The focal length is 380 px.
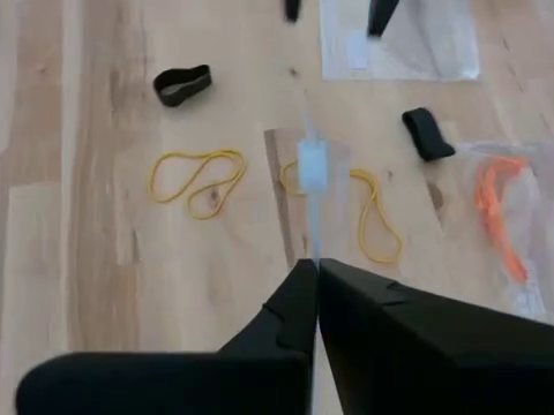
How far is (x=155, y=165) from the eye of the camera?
1.069 feet

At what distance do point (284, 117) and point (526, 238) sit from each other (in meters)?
0.231

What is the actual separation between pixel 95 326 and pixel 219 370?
28.8 centimetres

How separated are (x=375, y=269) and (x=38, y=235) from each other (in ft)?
0.903

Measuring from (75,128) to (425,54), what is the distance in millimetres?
340

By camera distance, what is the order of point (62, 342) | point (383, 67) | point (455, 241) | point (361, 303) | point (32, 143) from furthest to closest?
1. point (383, 67)
2. point (32, 143)
3. point (455, 241)
4. point (62, 342)
5. point (361, 303)

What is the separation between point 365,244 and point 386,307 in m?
0.247

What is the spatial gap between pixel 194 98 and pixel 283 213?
0.457 feet

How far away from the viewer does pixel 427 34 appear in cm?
37.7

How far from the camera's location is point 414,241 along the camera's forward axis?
0.307 meters

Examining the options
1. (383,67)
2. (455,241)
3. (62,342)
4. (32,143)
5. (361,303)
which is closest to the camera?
(361,303)

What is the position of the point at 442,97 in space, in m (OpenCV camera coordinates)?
(0.157, -0.104, 0.353)

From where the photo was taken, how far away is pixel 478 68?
0.364m

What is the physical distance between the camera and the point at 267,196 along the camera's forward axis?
318mm

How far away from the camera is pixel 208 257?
0.300m

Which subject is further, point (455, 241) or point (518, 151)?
point (518, 151)

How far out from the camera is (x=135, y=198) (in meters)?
0.316

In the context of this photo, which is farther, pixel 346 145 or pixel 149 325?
pixel 346 145

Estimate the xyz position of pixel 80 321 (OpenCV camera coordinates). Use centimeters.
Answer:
(-15.0, 8.7, 28.3)

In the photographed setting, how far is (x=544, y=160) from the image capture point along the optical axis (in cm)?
33.3

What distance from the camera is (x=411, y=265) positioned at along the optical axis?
301mm

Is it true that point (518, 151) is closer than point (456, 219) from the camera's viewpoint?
No

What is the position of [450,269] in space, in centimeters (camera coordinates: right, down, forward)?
(14.0, 5.0, 30.0)
